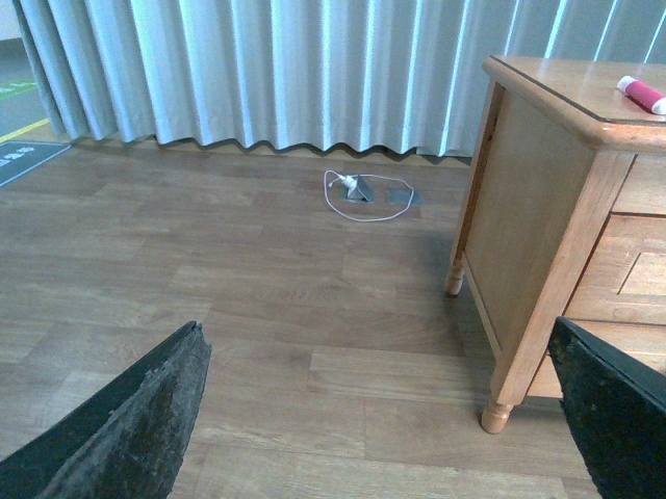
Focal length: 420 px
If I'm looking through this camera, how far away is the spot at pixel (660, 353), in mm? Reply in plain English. 535 millimeters, roughly.
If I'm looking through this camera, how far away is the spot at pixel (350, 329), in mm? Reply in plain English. 907 millimeters, roughly.
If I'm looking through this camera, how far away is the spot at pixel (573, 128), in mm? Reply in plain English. 448 millimeters, roughly.
